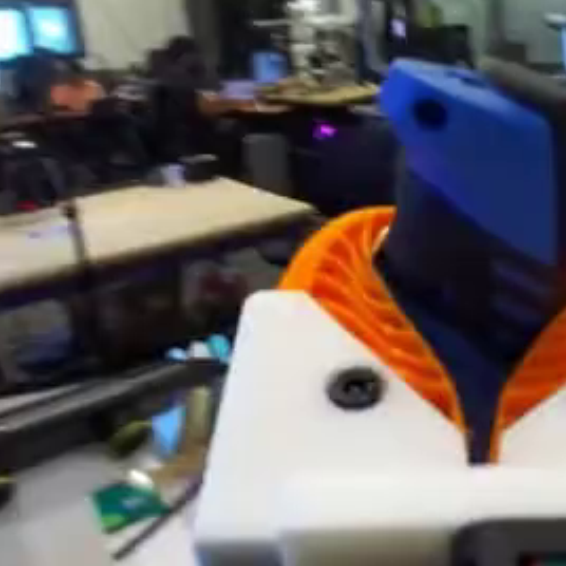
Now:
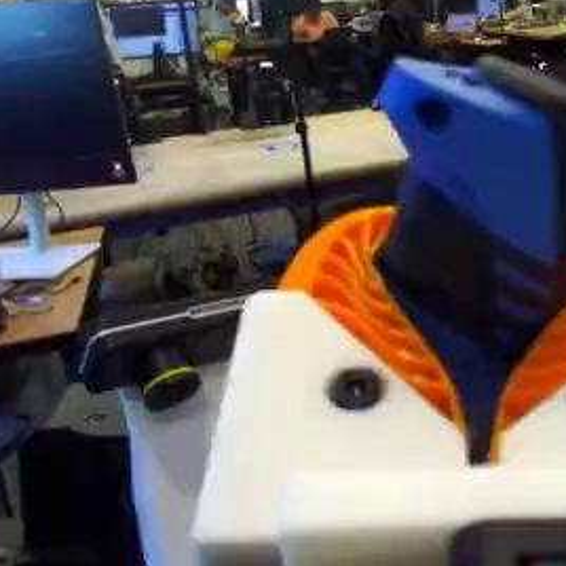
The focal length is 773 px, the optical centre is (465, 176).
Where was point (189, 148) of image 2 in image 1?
out of view
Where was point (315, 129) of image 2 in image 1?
[88, 211]
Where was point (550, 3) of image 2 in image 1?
[329, 69]
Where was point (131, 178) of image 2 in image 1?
out of view
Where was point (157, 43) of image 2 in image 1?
out of view
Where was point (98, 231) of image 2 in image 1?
out of view
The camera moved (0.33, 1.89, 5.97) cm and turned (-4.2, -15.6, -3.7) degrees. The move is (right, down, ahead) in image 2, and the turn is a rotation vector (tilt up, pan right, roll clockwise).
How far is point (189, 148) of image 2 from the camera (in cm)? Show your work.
Same point in image 1: out of view, so can't triangulate
Estimated depth ~ 216.5 cm
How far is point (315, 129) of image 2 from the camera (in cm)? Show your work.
Same point in image 1: (88, 211)
Lens distortion: small
Without the rotation = (88, 211) rotated by (4.2, 15.6, 3.7) degrees = (323, 138)
Parallax in y = 138 - 129 = 9 px, too small to triangulate
Estimated depth ~ 232.9 cm
